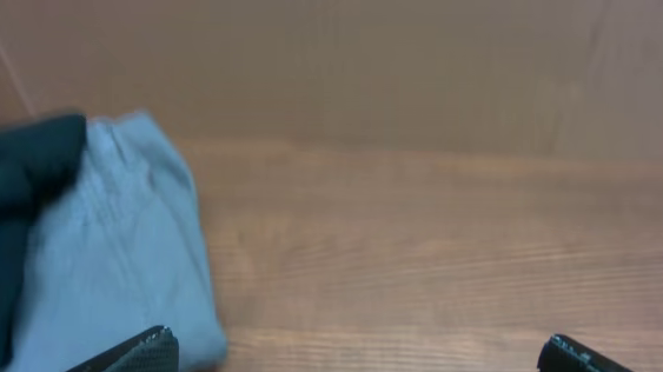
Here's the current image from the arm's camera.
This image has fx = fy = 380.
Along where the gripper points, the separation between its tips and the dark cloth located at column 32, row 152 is 19cm.
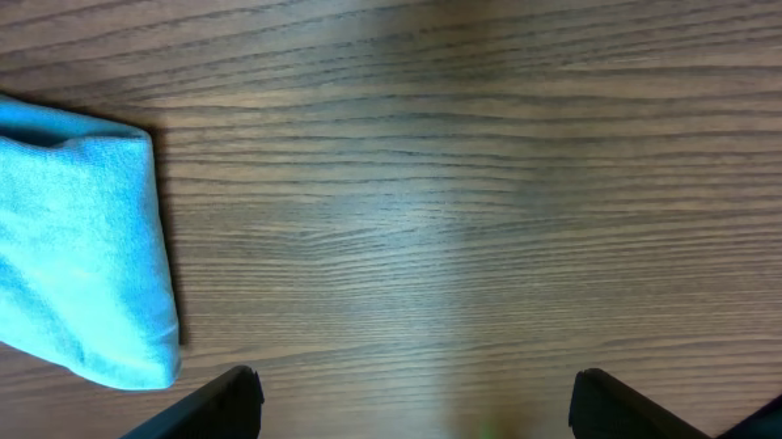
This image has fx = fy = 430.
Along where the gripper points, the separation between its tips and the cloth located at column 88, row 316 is 10cm.
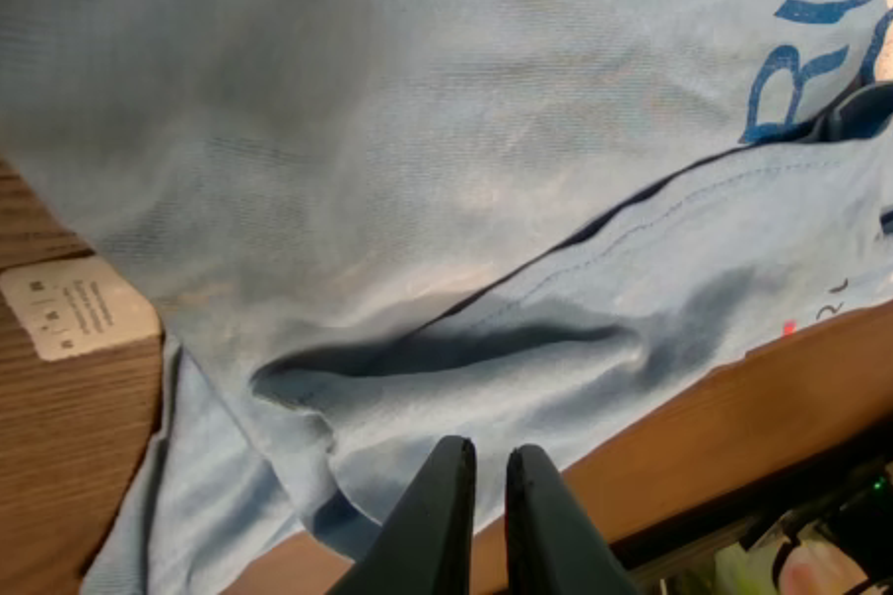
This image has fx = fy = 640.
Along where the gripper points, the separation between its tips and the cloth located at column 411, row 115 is 6cm.
